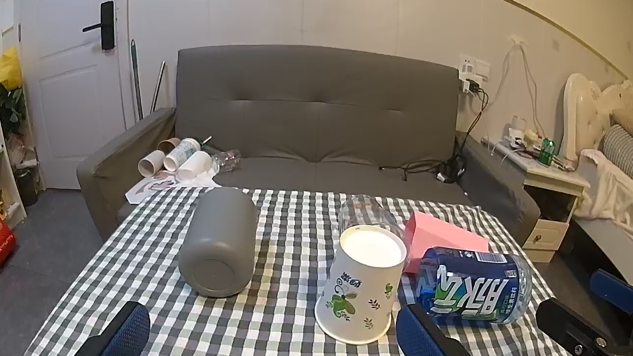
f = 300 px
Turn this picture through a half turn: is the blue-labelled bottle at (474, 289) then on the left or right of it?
left
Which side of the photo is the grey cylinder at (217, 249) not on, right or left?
right
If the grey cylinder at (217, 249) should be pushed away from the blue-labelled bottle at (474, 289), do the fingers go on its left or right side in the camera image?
right
